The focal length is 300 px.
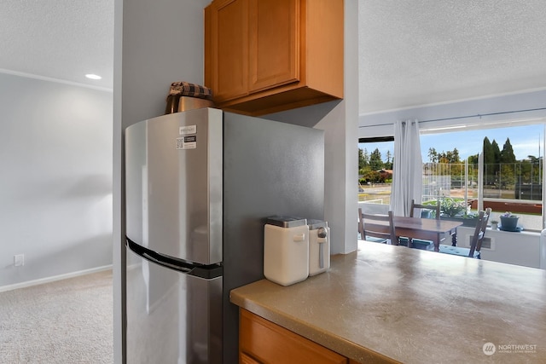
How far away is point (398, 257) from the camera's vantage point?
1.54 metres

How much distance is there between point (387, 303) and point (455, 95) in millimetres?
4282

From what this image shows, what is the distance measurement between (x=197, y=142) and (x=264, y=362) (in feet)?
2.51

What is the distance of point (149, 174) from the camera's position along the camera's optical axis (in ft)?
4.01

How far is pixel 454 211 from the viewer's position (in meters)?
4.73

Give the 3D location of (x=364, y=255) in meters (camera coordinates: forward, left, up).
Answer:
(1.57, -0.48, -0.38)

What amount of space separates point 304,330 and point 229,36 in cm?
150

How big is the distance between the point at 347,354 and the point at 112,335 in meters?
2.42

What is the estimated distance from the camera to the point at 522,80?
3646 millimetres

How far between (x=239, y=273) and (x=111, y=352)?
70.4 inches

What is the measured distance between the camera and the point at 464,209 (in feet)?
15.3

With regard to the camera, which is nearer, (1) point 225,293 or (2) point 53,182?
(1) point 225,293

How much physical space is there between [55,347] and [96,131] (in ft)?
8.86

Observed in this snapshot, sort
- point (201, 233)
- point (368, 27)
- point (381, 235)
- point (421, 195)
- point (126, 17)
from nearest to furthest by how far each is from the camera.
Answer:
point (201, 233)
point (126, 17)
point (368, 27)
point (381, 235)
point (421, 195)

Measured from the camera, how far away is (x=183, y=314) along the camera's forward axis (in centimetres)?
107

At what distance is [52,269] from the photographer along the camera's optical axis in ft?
12.3

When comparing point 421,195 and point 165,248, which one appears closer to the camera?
point 165,248

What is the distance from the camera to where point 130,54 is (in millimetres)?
1528

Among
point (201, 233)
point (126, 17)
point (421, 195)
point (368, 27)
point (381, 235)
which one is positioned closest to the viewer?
point (201, 233)

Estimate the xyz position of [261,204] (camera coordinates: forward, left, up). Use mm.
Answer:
(1198, 46, -88)

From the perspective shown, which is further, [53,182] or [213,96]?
[53,182]

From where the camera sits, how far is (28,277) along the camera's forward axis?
357 centimetres

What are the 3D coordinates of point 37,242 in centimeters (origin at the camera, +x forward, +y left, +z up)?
(363, 283, -73)
